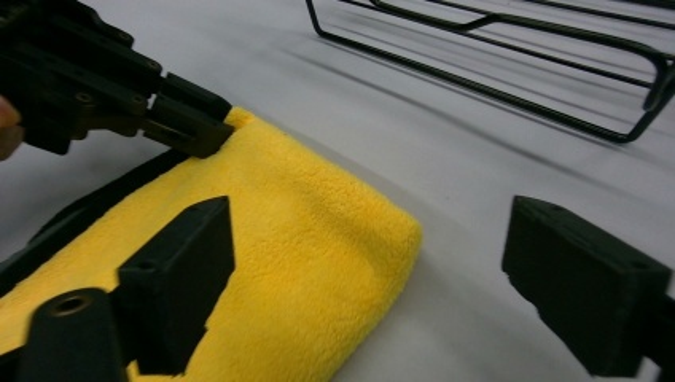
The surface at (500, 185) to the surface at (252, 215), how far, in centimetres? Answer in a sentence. The surface at (500, 185) and the surface at (252, 215) sit about 11.1 centimetres from each other.
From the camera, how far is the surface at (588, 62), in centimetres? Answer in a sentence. The depth of the surface at (588, 62) is 18.4 centimetres.
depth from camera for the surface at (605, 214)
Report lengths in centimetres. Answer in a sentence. The camera is separated from the surface at (605, 214) by 13.9 centimetres.
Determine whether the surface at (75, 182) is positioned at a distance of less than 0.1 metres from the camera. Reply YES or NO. NO.
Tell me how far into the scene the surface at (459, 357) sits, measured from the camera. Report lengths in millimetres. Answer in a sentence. The distance from the camera to the surface at (459, 357) is 122 millimetres.
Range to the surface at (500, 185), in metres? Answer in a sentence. The distance from the camera to the surface at (500, 185) is 0.156 metres.
